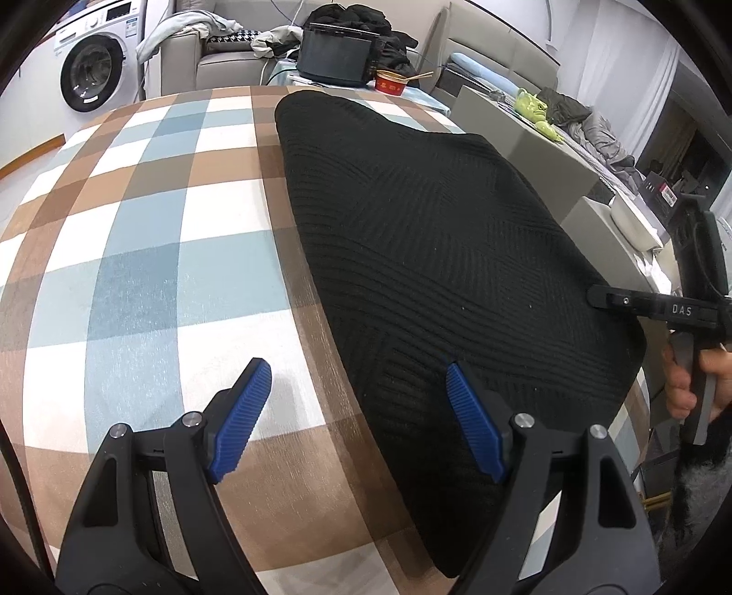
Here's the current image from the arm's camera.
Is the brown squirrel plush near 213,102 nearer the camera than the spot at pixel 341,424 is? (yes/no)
This photo doesn't show any brown squirrel plush.
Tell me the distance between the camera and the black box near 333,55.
Roughly 0.698 m from the viewpoint.
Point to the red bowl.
391,82
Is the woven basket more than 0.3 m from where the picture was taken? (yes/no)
The camera can't see the woven basket from here.
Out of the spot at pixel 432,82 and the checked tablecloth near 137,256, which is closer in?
The closer one is the checked tablecloth near 137,256.
